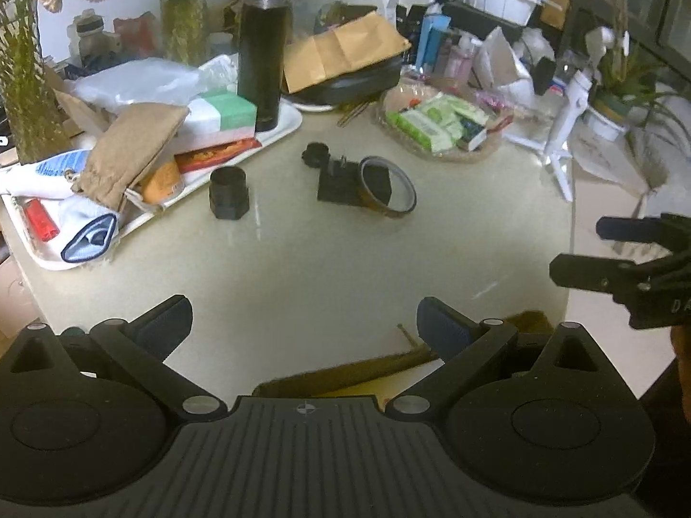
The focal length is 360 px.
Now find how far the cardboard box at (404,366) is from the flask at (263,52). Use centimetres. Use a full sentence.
The estimated distance from the cardboard box at (404,366) to the flask at (263,52) is 41 centimetres.

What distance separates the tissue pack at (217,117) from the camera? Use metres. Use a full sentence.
Looking through the camera, the tissue pack at (217,117) is about 0.43 metres away.

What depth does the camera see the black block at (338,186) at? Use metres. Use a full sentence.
Along the camera's viewing axis, the black block at (338,186) is 0.41 metres out.

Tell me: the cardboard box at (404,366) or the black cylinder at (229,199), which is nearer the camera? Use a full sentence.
Of the cardboard box at (404,366) and the black cylinder at (229,199), the one in front from the camera's view is the cardboard box.

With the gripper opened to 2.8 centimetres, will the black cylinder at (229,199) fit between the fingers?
No.

